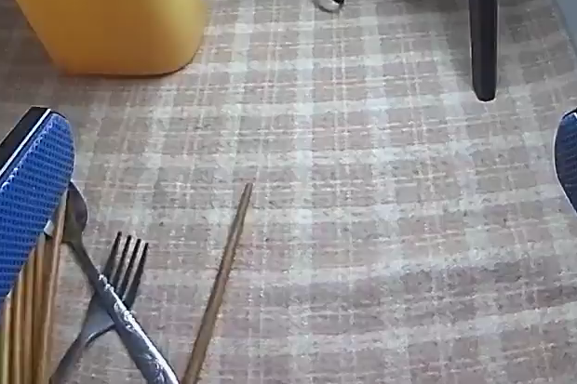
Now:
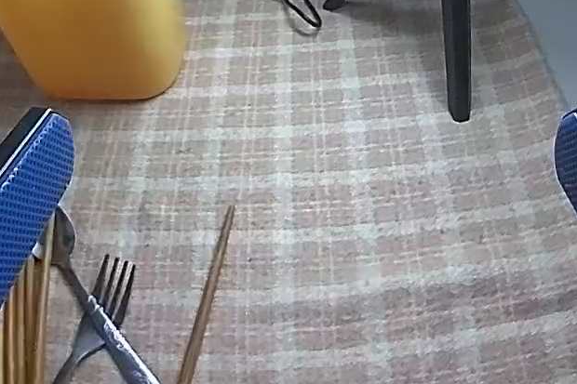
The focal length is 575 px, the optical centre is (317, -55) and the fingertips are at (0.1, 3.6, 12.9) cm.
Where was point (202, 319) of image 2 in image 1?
[215, 301]
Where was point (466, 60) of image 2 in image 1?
[492, 39]
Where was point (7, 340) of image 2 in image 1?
[15, 321]
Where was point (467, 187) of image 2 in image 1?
[492, 168]
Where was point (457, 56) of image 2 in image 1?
[482, 33]
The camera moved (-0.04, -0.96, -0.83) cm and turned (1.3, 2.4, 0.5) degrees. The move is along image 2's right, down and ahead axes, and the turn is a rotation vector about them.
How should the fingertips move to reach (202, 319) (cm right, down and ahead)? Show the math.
Same point in image 1: (215, 301)
Lens distortion: too large to triangulate
Estimated depth ≈ 25.6 cm
Right of the camera ≈ -6.2 cm
Down from the camera ≈ 20.1 cm
From the fingertips = (right, down, depth) - fingertips = (-6.2, 20.1, 25.6) - (0.1, 3.6, 12.9) = (-6.3, 16.5, 12.7) cm
Between the fingers? no
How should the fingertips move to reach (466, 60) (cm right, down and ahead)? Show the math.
Same point in image 1: (492, 39)
Lens distortion: too large to triangulate
Estimated depth ≈ 36.1 cm
Right of the camera ≈ 9.7 cm
Down from the camera ≈ 7.5 cm
From the fingertips = (right, down, depth) - fingertips = (9.7, 7.5, 36.1) - (0.1, 3.6, 12.9) = (9.6, 3.9, 23.2) cm
Between the fingers? no
